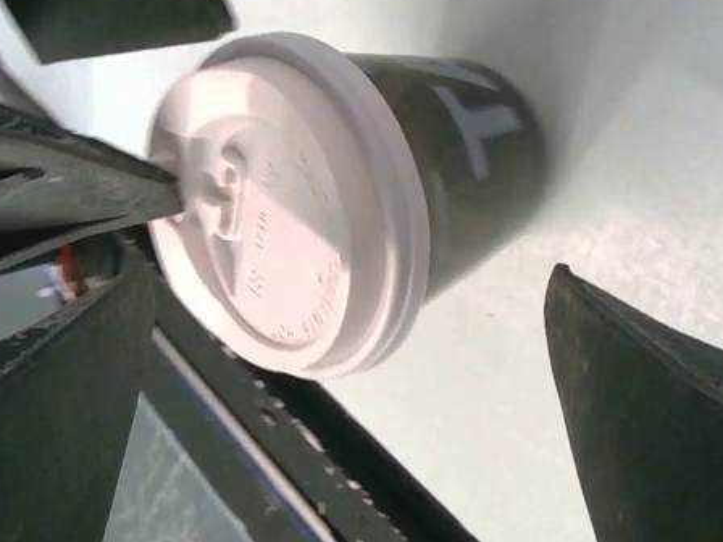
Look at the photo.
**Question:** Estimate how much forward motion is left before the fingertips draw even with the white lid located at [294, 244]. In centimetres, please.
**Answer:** Around 1.6 cm to go.

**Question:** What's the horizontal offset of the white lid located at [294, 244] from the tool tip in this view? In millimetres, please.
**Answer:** About 13 mm to the left.

